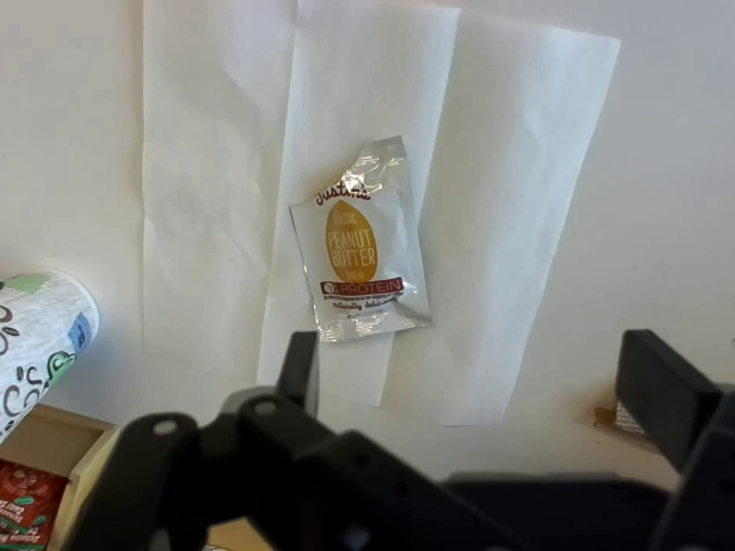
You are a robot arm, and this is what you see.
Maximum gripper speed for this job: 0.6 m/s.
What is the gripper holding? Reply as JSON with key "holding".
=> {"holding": null}
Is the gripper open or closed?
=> It is open.
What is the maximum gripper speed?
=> 0.6 m/s
which of the sachet near 364,307 and the spot at 711,449 does the camera see from farther away
=> The sachet near 364,307
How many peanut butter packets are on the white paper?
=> There is one peanut butter packet on the white paper.
